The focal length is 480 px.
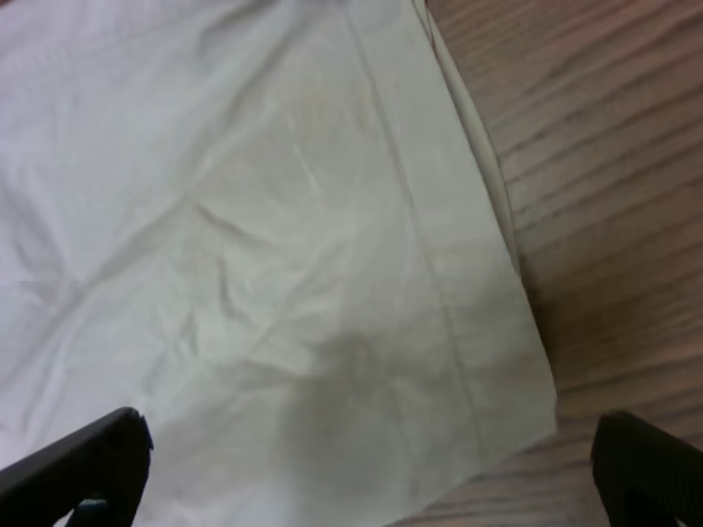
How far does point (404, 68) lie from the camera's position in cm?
19.9

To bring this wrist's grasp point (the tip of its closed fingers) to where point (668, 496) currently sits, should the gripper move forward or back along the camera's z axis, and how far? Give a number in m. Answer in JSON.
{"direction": "back", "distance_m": 0.025}

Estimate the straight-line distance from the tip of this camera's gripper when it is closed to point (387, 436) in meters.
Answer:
0.120

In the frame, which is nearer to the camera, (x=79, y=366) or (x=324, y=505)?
(x=324, y=505)

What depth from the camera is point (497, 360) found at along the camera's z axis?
190mm

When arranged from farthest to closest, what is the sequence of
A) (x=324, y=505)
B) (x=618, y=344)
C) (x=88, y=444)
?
(x=324, y=505) > (x=618, y=344) > (x=88, y=444)

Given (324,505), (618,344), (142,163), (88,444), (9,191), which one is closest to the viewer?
(88,444)

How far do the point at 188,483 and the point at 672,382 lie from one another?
22.4 cm

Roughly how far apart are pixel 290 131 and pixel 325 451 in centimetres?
14.7

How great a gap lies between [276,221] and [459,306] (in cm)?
9.1

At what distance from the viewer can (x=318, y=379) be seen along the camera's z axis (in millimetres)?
217

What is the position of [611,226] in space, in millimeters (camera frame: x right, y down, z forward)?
(98, -14, 174)

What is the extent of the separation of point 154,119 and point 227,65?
0.048m

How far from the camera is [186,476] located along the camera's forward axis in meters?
0.243

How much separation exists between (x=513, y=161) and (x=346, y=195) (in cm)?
7.1

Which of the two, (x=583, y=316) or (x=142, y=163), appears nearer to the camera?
(x=583, y=316)

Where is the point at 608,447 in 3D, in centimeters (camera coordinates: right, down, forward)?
(4.9, 3.5, 8.8)

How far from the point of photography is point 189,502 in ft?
0.797

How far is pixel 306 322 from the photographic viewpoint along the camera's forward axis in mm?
218

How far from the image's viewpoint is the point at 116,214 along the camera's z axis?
25.3cm

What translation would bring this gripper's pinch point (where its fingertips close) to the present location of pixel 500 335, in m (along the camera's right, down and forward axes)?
(0.056, -0.005, 0.094)

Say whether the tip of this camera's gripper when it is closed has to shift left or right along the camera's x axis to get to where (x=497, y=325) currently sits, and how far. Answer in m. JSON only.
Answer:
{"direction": "right", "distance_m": 0.055}

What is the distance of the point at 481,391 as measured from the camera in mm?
193

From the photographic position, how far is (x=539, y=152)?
0.598 ft

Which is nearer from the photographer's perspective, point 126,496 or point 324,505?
point 126,496

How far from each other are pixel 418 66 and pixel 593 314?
122mm

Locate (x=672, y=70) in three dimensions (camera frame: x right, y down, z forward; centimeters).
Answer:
(11.7, -7.0, 16.6)
